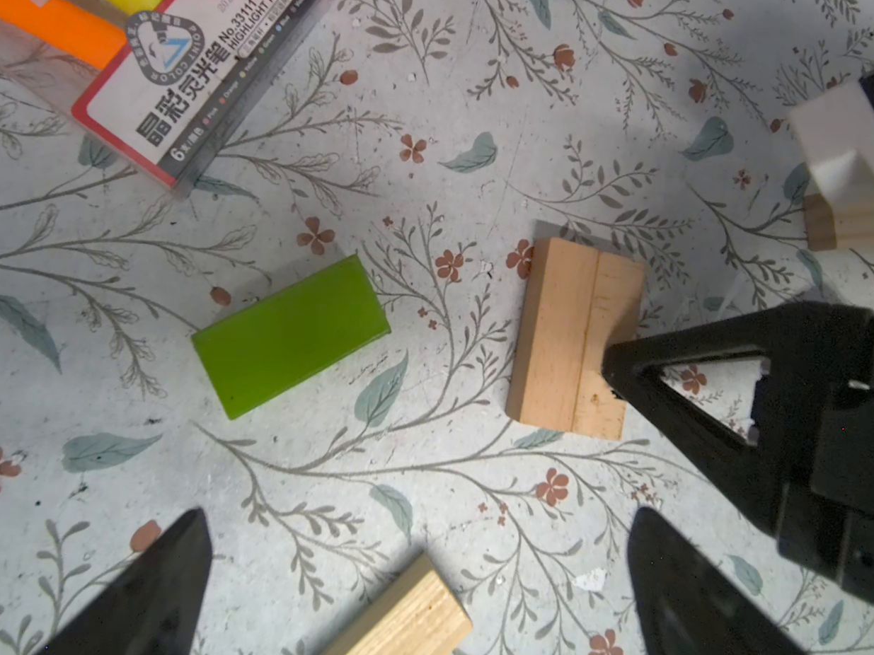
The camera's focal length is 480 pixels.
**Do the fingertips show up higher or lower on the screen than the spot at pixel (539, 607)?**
In the image, the fingertips appear higher than the spot at pixel (539, 607).

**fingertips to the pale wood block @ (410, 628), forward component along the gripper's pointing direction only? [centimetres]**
About 4.3 centimetres.

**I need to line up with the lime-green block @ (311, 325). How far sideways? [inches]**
Around 1.4 inches to the left.

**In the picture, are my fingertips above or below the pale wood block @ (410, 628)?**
In the picture, the fingertips are above the pale wood block @ (410, 628).

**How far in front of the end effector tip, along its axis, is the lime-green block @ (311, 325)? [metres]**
That'd be 0.078 metres.

